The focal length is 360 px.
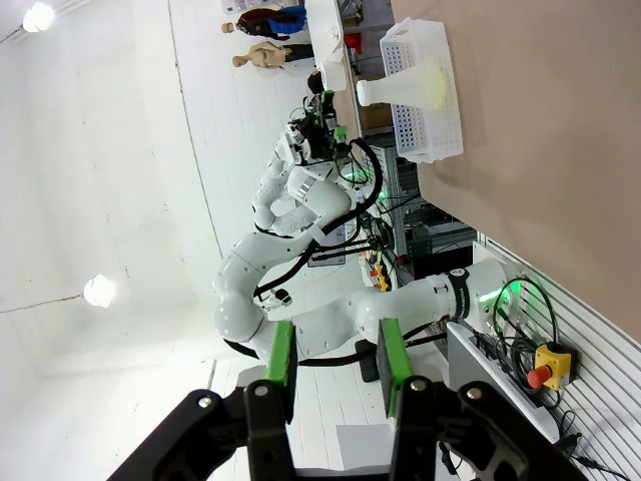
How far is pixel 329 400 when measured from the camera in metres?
2.765

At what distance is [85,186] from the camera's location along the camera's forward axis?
3.795m

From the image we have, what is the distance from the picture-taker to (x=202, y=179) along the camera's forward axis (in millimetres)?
4126

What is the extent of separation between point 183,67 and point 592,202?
4.411 meters

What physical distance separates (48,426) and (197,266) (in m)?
2.671

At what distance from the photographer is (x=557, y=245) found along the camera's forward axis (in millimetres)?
430

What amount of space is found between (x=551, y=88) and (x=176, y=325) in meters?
4.393

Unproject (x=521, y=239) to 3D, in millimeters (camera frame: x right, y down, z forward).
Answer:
(319, -9, 525)

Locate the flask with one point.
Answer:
(400,88)

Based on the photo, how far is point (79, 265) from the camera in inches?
156.46

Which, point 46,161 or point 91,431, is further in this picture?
point 46,161

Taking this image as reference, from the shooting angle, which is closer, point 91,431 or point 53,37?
point 91,431

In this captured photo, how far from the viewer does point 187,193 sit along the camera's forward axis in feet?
13.537

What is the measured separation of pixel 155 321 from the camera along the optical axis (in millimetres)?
4176

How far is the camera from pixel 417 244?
76.29 inches

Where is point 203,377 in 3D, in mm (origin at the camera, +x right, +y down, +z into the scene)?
(-1163, 1286, 3250)

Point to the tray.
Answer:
(427, 129)

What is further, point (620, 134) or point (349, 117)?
point (349, 117)

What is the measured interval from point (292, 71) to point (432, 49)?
12.623 ft
